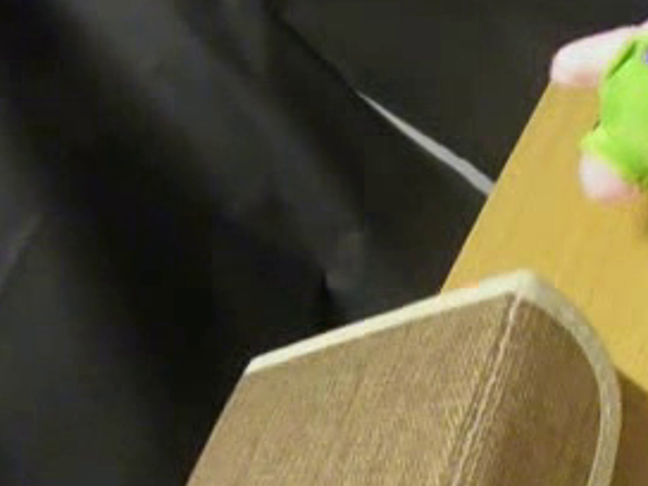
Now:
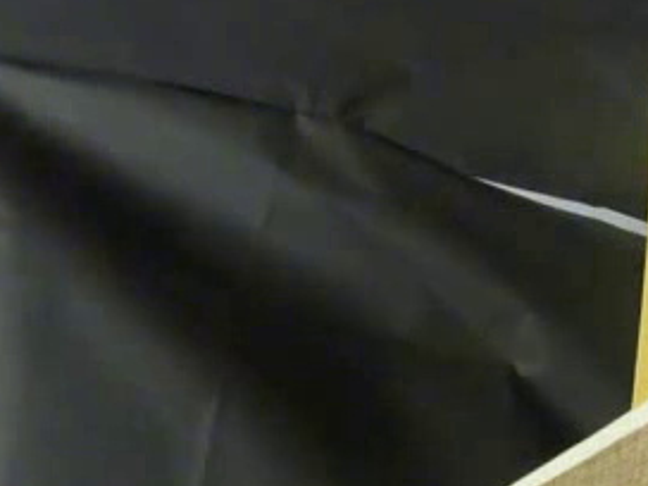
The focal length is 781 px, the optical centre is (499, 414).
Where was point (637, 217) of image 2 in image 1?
[486, 174]
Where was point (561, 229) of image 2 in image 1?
[414, 162]
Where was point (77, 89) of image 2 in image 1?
out of view
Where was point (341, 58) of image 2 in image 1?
out of view
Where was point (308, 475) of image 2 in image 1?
[91, 320]
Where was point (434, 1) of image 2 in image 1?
out of view
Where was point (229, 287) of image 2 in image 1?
[91, 122]
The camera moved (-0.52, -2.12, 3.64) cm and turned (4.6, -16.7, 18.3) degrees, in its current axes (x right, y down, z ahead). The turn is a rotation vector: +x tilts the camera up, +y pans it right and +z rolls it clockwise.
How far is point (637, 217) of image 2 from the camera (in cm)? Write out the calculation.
Same point in image 1: (486, 174)
Lens distortion: too large to triangulate
Depth ≈ 108.5 cm
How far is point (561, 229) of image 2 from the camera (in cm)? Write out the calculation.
Same point in image 1: (414, 162)
Lens distortion: too large to triangulate
Depth ≈ 103.2 cm
